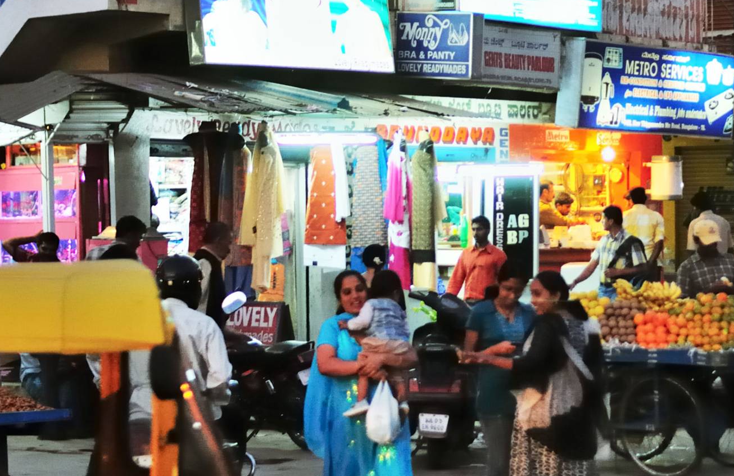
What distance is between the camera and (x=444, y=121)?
18281 mm

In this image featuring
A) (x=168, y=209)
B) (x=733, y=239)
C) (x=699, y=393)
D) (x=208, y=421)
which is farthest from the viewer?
(x=733, y=239)

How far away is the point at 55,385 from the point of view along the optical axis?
24.5 feet

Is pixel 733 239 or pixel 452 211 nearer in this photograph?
pixel 452 211

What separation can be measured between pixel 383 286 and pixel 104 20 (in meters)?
7.64

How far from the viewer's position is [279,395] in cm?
1337

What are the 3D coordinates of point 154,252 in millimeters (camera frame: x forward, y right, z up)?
(14735, -2008, -140)

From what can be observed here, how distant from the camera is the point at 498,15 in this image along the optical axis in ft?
62.8

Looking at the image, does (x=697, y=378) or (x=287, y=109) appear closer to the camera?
(x=697, y=378)

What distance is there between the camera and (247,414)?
13.3 meters

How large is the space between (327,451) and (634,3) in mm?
14264

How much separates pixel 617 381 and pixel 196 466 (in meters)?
8.55

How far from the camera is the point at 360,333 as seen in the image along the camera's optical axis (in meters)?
8.74

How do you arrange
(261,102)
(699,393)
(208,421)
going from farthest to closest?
(261,102), (699,393), (208,421)

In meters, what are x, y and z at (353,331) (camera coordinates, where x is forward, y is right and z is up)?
(8.71, -0.08, -0.52)

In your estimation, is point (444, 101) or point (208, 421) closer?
point (208, 421)

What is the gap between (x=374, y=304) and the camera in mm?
8752

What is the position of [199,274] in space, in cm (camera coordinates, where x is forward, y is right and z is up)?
(827, -89, -19)

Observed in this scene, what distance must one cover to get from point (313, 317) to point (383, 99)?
308cm

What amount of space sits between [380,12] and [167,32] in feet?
8.41

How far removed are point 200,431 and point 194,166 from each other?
11237 mm

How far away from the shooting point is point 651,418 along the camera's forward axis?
1220 centimetres

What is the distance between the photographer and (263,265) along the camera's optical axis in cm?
1537
